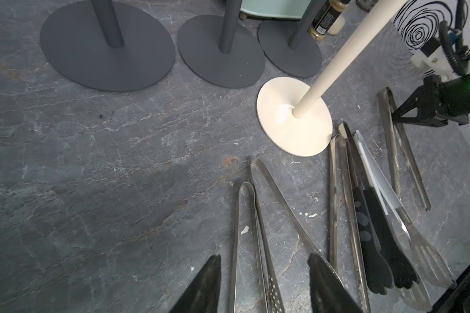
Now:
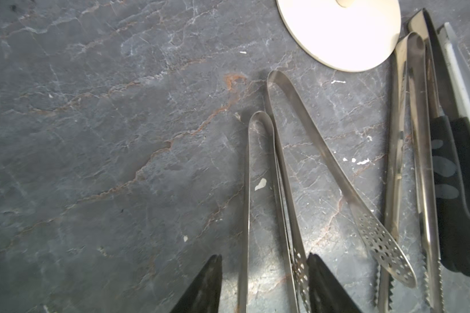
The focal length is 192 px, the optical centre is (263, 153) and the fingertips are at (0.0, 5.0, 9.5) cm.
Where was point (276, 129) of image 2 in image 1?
[256, 192]
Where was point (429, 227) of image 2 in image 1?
[358, 262]
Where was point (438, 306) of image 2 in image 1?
out of view
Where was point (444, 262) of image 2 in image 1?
[369, 286]
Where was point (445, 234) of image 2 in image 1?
[368, 266]
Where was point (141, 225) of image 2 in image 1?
[163, 258]
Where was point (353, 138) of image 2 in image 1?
[305, 199]
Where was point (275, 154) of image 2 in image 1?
[255, 209]
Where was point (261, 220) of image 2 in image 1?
[244, 256]
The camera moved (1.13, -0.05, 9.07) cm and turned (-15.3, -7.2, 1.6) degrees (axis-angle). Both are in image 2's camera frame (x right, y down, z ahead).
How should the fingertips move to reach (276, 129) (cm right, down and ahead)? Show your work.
Same point in image 1: (256, 192)
Lens distortion: small, but non-square pixels can throw off triangulation
Depth by eye ~ 15.2 cm
Right of the camera = (x - centre x) * depth / focal length = (276 - 263) * 15.2 / 192 = 1.0 cm
Down from the camera = (y - centre y) * depth / focal length = (129 - 153) * 15.2 / 192 = -1.9 cm
Offset = (right, down, depth) - fingertips = (1.0, -1.9, 15.2) - (0.0, 5.0, 9.5) = (1.0, -6.9, 5.7) cm
Would the fingertips close on that exact spot? no
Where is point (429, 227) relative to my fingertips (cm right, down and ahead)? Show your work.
Same point in image 1: (358, 262)
Lens distortion: small
With the camera's turn undone = (358, 262) rotated by (15.3, 7.2, -1.6) degrees = (380, 204)
Shift in x = 380 - 429 = -49 px
Pixels from centre = 380 - 263 = 117 px
Depth = (focal length * move right - pixels from centre * move ahead) / shift = (192 * 1.13 - 117 * 9.07) / (-49) = (216.96 - 1061.19) / (-49) = -844.23 / (-49) = 17.2 cm
Right of the camera ~ 14.9 cm
Down from the camera ~ 6.3 cm
Offset = (right, down, depth) - fingertips = (14.9, 6.3, 17.2) - (0.0, 5.0, 9.5) = (14.9, 1.3, 7.7) cm
Would the fingertips close on that exact spot? no
